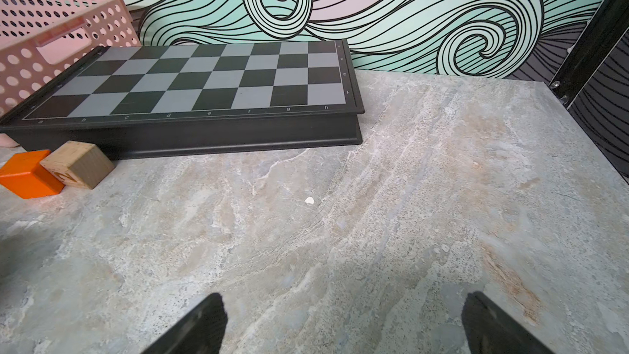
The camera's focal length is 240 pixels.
jaw alignment to the chessboard located at (213, 80) (centimeters; count right and down as positive): -15.2, -4.6
fingertip advance needed to reach the chessboard located at (213, 80) (centimeters): 23.3
